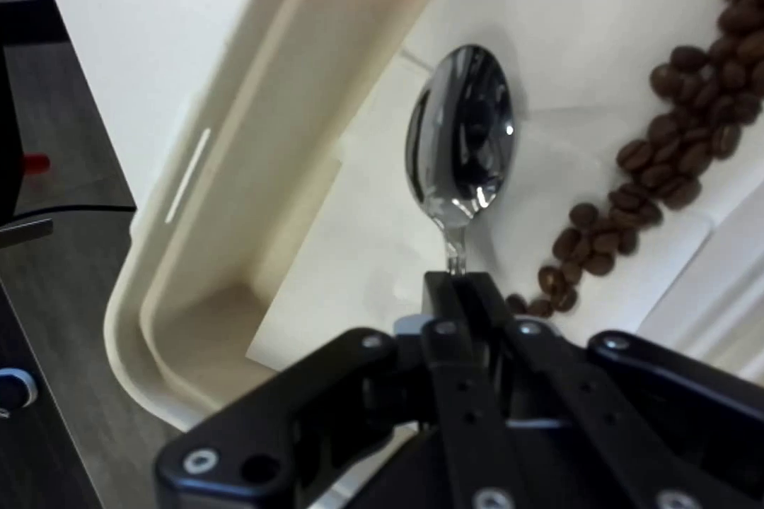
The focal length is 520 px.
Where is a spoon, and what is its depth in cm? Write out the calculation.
Pixel: (460, 134)
Edge pixels: (443, 237), (478, 45)
Size in pixels = √((478 - 443)² + (237 - 45)²) = 195 px
True size ≈ 5.9 cm
Depth = focal length · true size / size in pixels = 520 · 5.9 / 195 = 15.7 cm
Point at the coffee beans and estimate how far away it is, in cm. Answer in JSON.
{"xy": [676, 144], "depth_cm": 16.5}
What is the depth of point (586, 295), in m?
0.185
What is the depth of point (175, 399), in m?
0.191
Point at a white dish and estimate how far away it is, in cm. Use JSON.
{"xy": [259, 162], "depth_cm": 17.7}
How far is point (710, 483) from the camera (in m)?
0.073
